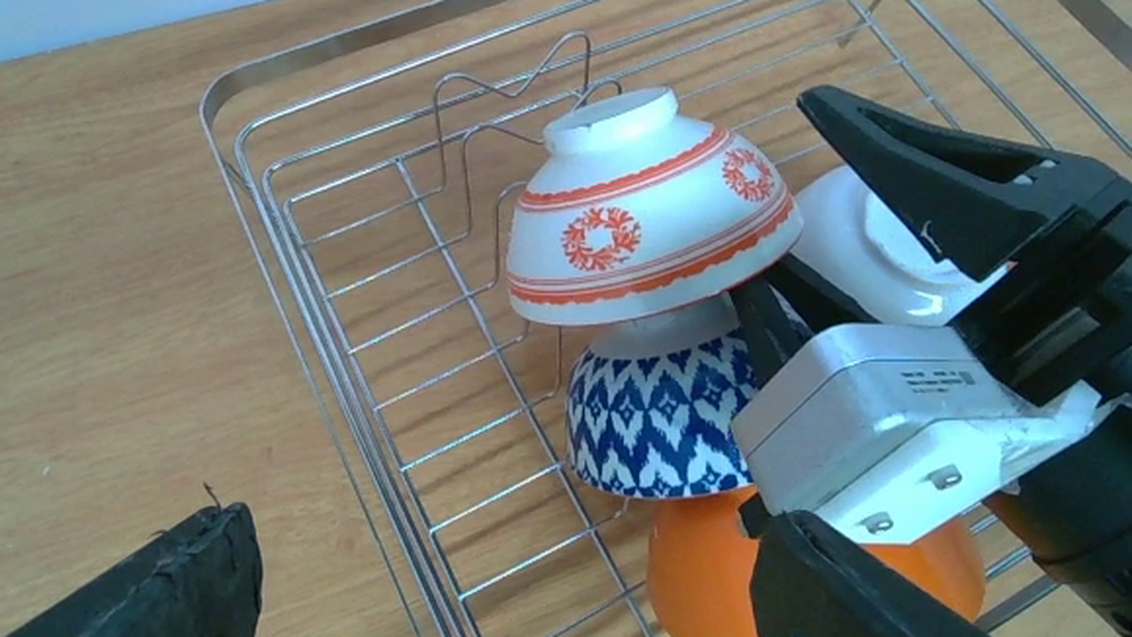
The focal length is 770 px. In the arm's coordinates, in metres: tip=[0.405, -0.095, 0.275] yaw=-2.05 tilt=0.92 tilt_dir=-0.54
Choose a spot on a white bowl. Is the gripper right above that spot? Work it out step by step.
White bowl: pixel (652, 210)
Spot straight below the gripper: (460, 632)
Gap right in the picture ≈ 0.056 m
Gap up in the picture ≈ 0.124 m
Picture right, in the arm's axes = (cos(yaw), sin(yaw)) = (cos(-2.05), sin(-2.05)) = (-0.461, -0.887)
Picture up, in the arm's axes = (-sin(yaw), cos(yaw)) = (0.887, -0.461)
Move = gap right * picture right + gap up * picture up = 0.056 * (-0.461, -0.887) + 0.124 * (0.887, -0.461) = (0.084, -0.107) m
Goal = tip + move = (0.405, -0.095) + (0.084, -0.107) = (0.489, -0.202) m
Distance to move = sqrt(0.084^2 + (-0.107)^2) = 0.136 m
Lined up (within 0.02 m)? 0.136 >= 0.02, so no
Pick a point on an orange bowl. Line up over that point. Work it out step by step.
Orange bowl: pixel (704, 555)
Spot straight below the gripper: (460, 632)
Gap right in the picture ≈ 0.079 m
Gap up in the picture ≈ 0.021 m
Picture right, in the arm's axes = (cos(yaw), sin(yaw)) = (cos(-2.05), sin(-2.05)) = (-0.461, -0.887)
Picture up, in the arm's axes = (-sin(yaw), cos(yaw)) = (0.887, -0.461)
Move = gap right * picture right + gap up * picture up = 0.079 * (-0.461, -0.887) + 0.021 * (0.887, -0.461) = (-0.018, -0.080) m
Goal = tip + move = (0.405, -0.095) + (-0.018, -0.080) = (0.387, -0.175) m
Distance to move = sqrt((-0.018)^2 + (-0.080)^2) = 0.082 m
Lined up before the move (within 0.02 m)? 0.082 >= 0.02, so no
